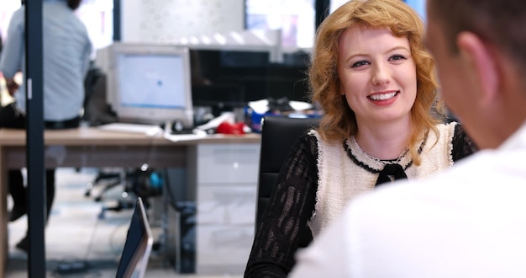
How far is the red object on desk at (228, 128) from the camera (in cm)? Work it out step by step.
Endpoints: (215, 130), (244, 132)
Real size ≈ 16.7 cm
Apparent size = √((244 - 215)² + (132 - 130)²) = 29 px
Focal length ≈ 740 px
Depth = focal length · real size / apparent size = 740 · 16.7 / 29 = 426.1 cm
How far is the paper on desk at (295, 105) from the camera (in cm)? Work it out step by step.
Endpoints: (249, 107), (311, 104)
Real size ≈ 35.9 cm
Apparent size = √((311 - 249)² + (107 - 104)²) = 62 px
Depth = focal length · real size / apparent size = 740 · 35.9 / 62 = 428.5 cm
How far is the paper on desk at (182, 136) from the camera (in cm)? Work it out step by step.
Endpoints: (164, 137), (207, 134)
Real size ≈ 24.2 cm
Apparent size = √((207 - 164)² + (137 - 134)²) = 43 px
Depth = focal length · real size / apparent size = 740 · 24.2 / 43 = 416.5 cm
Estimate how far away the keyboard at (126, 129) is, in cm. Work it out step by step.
Endpoints: (98, 126), (162, 131)
Real size ≈ 36.6 cm
Apparent size = √((162 - 98)² + (131 - 126)²) = 64 px
Depth = focal length · real size / apparent size = 740 · 36.6 / 64 = 423.2 cm
